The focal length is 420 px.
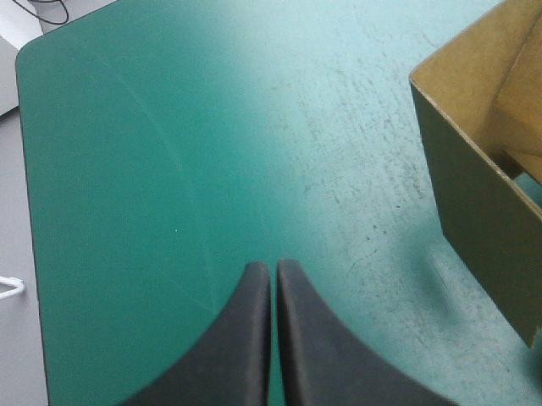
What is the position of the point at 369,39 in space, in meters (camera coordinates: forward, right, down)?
(0.471, 0.114, -0.160)

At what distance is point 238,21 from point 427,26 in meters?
0.221

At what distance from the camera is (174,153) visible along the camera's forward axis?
1.581 ft

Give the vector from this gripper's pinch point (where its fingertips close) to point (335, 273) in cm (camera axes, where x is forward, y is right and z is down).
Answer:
(27.5, 6.3, 5.5)

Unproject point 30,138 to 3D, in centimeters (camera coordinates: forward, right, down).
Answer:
(54.2, -30.4, -5.6)

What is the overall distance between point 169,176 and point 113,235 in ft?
0.295

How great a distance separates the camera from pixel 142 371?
409 mm

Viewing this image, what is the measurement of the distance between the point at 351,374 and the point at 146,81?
514 millimetres

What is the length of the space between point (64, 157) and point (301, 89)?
0.984 ft

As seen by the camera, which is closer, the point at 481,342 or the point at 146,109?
the point at 481,342

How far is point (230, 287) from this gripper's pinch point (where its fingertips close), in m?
0.306

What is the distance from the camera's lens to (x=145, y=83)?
0.527 metres

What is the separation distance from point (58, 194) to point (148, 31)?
9.36 inches

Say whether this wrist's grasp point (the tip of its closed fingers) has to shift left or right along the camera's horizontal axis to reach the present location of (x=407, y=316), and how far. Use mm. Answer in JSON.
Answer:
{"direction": "right", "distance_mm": 121}

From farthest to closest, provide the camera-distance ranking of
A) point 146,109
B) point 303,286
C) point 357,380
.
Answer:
point 146,109 → point 303,286 → point 357,380

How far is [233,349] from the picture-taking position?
74 millimetres

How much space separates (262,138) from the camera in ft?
1.513

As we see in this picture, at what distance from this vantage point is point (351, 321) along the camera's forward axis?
0.378m

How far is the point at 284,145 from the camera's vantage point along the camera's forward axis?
0.452 metres

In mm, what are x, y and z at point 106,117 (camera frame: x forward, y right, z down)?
(524, -201, -81)

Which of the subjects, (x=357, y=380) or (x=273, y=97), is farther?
(x=273, y=97)

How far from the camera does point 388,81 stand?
17.63 inches

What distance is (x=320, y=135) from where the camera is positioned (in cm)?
44.6

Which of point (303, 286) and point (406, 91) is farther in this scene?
point (406, 91)

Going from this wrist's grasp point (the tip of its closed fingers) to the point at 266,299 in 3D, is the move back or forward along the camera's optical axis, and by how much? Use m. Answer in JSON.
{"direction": "back", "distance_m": 0.024}

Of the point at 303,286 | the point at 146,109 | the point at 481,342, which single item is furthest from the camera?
the point at 146,109

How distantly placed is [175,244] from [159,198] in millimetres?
58
